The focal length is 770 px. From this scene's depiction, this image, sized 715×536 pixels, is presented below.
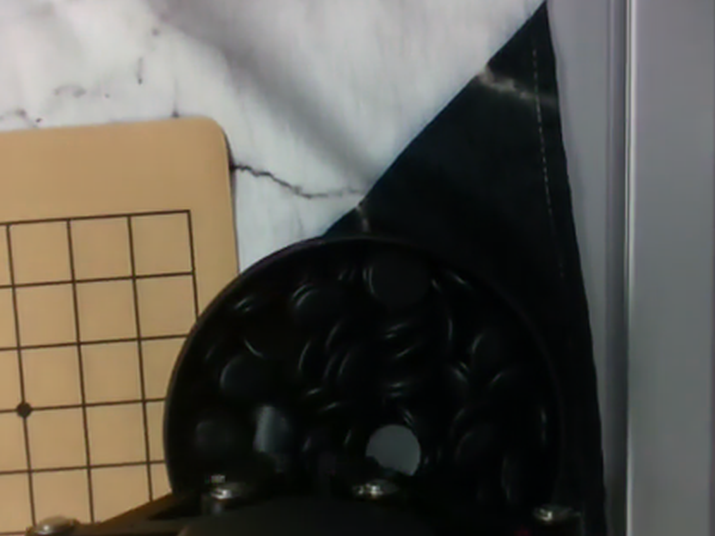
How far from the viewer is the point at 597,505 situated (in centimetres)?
30.0

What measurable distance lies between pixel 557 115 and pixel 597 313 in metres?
0.076

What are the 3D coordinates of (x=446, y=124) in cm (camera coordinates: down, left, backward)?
(-5.3, -3.3, -28.9)

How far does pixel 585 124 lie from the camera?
295mm

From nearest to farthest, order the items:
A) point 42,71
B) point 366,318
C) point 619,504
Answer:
1. point 366,318
2. point 42,71
3. point 619,504

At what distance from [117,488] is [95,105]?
145mm

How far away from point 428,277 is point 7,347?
0.161 m

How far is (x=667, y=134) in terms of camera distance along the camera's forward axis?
0.974 ft

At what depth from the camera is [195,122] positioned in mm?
286

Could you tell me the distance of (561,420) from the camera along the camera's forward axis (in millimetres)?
255

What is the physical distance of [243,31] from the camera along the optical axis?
0.285 metres

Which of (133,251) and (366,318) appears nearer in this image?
(366,318)

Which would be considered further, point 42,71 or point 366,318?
point 42,71

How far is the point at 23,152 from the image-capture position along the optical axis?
284mm

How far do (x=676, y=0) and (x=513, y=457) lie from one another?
0.179m

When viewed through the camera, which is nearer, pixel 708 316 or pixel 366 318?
pixel 366 318

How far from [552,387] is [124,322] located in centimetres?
15.6

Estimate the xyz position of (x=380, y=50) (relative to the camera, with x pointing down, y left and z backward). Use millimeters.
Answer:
(-81, -9, -288)

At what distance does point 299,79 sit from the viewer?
287mm

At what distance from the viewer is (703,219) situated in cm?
29.9

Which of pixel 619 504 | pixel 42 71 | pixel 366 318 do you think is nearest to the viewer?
pixel 366 318

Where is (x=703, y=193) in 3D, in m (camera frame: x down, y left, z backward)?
(-0.028, -0.130, -0.299)

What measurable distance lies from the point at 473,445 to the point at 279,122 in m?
0.134
